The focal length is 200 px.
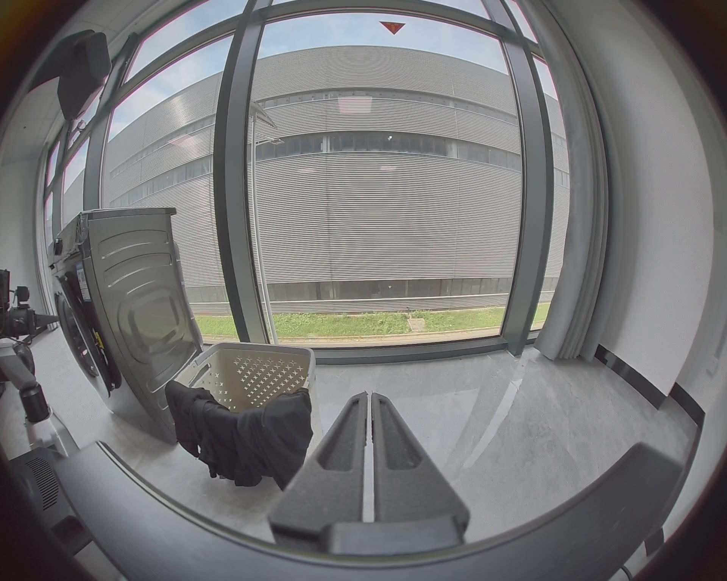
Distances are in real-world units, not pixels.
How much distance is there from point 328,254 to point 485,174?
0.872 m

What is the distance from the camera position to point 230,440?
1.068 ft

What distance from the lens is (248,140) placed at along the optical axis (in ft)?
2.257

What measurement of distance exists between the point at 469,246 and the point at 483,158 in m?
0.457

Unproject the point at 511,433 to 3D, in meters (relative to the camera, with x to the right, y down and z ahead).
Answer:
(0.550, 0.535, 0.524)

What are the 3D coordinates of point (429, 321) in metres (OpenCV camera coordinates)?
(0.354, 0.169, 1.036)

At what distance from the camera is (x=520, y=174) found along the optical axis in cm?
78.1

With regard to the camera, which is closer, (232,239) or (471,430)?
(471,430)

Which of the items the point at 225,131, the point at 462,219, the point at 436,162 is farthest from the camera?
the point at 462,219

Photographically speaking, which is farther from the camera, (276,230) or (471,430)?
(276,230)

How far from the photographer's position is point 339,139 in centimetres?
71.9

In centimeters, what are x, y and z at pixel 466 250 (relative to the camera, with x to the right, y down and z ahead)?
(51.7, -20.4, 91.5)

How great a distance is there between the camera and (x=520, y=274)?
90.9cm

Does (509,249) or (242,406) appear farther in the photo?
(509,249)

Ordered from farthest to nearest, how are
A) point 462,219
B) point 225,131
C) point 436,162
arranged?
point 462,219, point 436,162, point 225,131

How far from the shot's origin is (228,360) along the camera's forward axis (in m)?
0.565

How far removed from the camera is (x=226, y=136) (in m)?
0.558

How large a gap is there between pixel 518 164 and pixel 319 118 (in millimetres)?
1024

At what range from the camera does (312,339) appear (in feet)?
3.400

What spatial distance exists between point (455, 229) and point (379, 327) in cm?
63.0

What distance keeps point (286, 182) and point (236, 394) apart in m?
0.892

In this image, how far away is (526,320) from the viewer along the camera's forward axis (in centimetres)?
87.2

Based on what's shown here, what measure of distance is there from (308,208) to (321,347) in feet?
2.359
